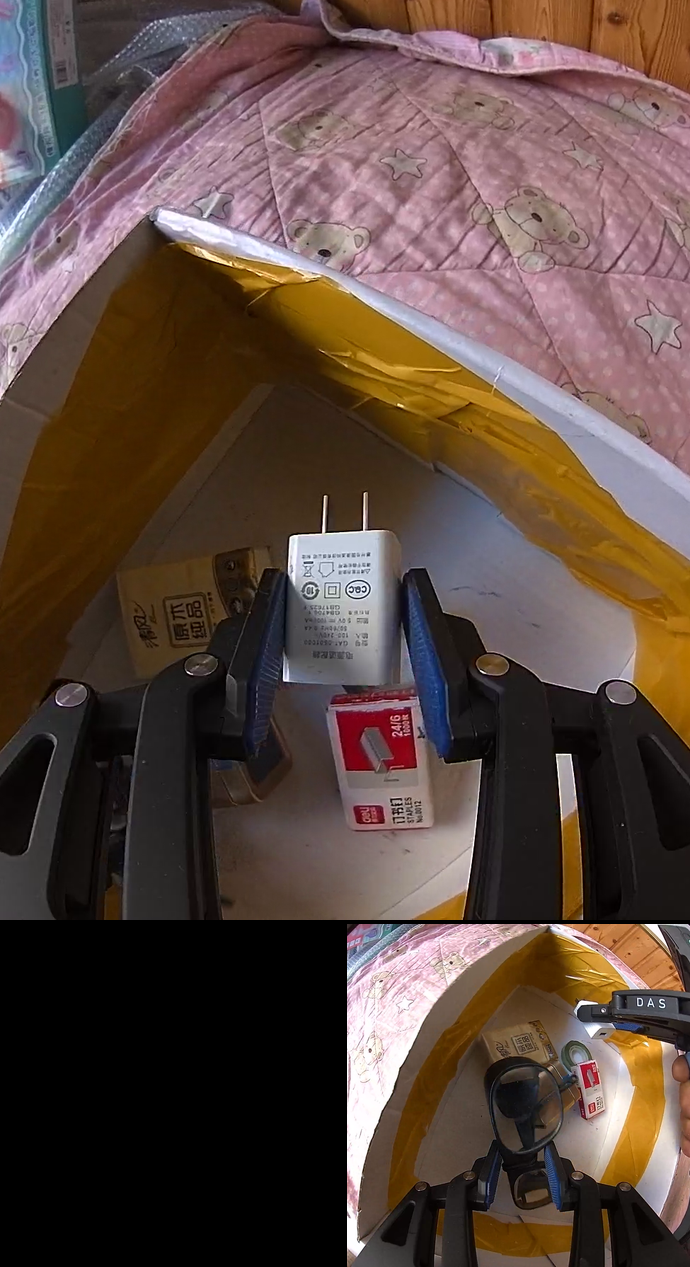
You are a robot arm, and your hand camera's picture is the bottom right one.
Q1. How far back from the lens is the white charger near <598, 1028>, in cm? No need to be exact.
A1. About 14 centimeters.

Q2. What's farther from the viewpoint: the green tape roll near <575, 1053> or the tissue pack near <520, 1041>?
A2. My answer is the green tape roll.

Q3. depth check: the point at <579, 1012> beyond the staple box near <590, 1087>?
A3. No

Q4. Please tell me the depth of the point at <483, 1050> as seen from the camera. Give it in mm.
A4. 169 millimeters or so.

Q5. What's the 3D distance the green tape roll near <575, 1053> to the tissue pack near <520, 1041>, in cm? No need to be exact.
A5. approx 9 centimeters

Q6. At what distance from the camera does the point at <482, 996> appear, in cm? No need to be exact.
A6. 11 centimeters from the camera.

